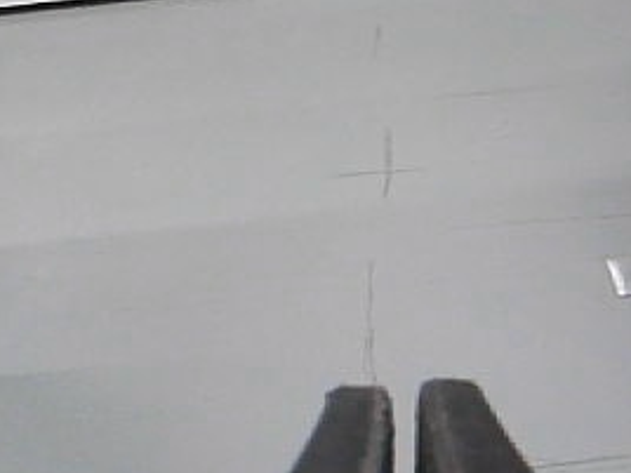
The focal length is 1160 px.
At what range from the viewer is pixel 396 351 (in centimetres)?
186.5

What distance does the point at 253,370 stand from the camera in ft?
6.149

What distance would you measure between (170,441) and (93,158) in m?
1.158

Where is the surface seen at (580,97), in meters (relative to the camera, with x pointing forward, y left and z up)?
(2.697, -0.621, 0.327)

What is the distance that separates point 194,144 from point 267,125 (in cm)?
18.5

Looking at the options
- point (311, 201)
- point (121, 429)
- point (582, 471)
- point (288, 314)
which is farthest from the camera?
point (311, 201)

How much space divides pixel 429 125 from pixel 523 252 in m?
0.661

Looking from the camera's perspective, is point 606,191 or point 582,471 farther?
point 606,191

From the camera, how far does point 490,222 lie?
2.205 metres

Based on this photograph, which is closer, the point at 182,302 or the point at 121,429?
the point at 121,429

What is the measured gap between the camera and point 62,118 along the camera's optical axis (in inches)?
118.48

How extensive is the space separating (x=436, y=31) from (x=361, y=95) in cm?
49.4

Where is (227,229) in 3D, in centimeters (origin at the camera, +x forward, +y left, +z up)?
(233.3, 17.6, 1.4)

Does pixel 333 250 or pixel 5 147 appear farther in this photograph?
pixel 5 147

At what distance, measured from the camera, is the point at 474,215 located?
2.245 meters

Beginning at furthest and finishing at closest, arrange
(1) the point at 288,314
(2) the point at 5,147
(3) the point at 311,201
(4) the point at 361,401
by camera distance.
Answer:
(2) the point at 5,147 → (3) the point at 311,201 → (1) the point at 288,314 → (4) the point at 361,401

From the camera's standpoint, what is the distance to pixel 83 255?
2310 millimetres

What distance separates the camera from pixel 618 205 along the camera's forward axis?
2.193 m

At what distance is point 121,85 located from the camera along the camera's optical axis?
317.9cm

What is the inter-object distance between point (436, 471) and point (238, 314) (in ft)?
6.372

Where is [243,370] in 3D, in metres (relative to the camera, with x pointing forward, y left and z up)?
(1.878, 0.114, -0.213)

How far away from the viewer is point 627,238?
6.820ft

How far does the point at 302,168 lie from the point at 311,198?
16.8 cm
